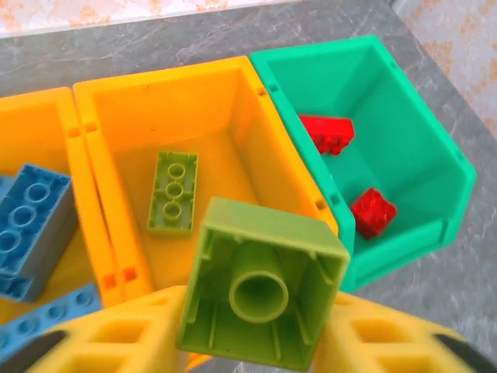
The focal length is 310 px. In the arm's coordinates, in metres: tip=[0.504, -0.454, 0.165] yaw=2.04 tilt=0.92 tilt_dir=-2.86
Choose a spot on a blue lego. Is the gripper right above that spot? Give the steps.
Blue lego: pixel (81, 302)
Spot straight below the gripper: (248, 300)
Error right in the picture ≈ -0.079 m
Error up in the picture ≈ 0.008 m
Picture right, in the arm's axes = (cos(yaw), sin(yaw)) = (cos(2.04), sin(2.04)) = (-0.452, 0.892)
Picture up, in the arm's axes = (-sin(yaw), cos(yaw)) = (-0.892, -0.452)
Move = error right * picture right + error up * picture up = -0.079 * (-0.452, 0.892) + 0.008 * (-0.892, -0.452) = (0.029, -0.074) m
Goal = tip + move = (0.504, -0.454) + (0.029, -0.074) = (0.533, -0.528) m
Distance to move = sqrt(0.029^2 + (-0.074)^2) = 0.079 m
Lined up (within 0.02 m)? 0.079 >= 0.02, so no
